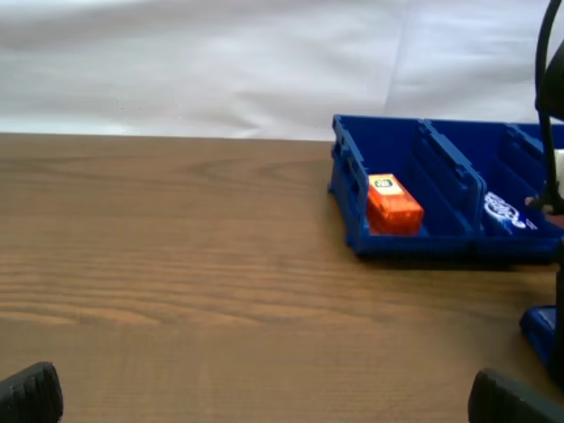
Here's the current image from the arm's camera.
To line up with the orange box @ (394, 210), the gripper must shift right.
The gap from the gripper tips to the blue three-compartment tray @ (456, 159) is around 350 millimetres.
The distance between the camera and the orange box comes out to 373 millimetres.
